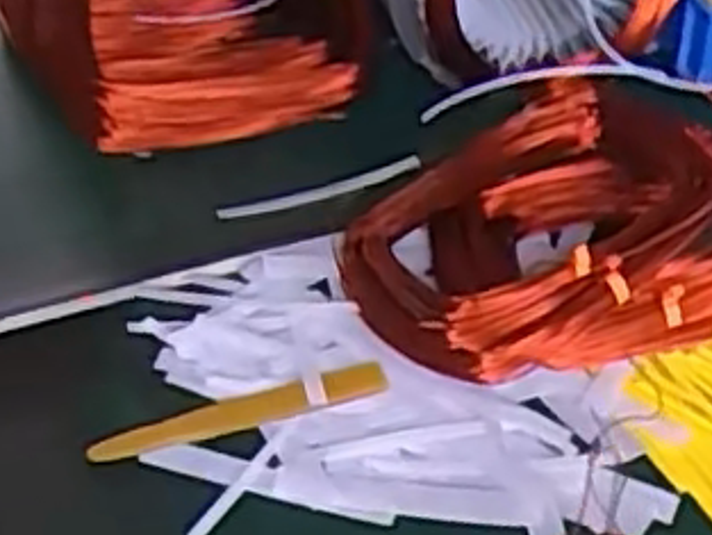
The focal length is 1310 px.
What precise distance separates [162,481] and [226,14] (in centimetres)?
31.5

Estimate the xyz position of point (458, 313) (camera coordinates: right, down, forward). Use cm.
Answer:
(4.4, 2.0, 56.6)

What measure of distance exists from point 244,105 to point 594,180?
0.19m

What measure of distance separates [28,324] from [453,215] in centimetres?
20.8

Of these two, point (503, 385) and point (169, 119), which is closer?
point (503, 385)

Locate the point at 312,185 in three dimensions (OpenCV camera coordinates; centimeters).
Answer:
(-2.2, -4.1, 66.5)

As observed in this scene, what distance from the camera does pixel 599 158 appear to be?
65.1 cm

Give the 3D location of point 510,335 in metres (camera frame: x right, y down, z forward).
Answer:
(0.067, 0.030, 0.566)

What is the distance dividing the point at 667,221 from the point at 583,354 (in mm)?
71

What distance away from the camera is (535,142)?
64.3 cm

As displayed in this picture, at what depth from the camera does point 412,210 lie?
632mm

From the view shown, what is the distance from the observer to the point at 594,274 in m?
0.58

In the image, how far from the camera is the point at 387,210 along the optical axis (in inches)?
24.31

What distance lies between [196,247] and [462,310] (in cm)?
14.0

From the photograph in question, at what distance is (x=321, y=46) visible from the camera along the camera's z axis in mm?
721

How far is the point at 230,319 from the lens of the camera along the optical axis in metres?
0.60

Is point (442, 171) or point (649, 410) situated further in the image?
point (442, 171)

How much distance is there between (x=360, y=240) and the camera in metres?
0.61

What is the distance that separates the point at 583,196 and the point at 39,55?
32.3cm

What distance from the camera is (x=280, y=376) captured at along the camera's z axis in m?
0.58
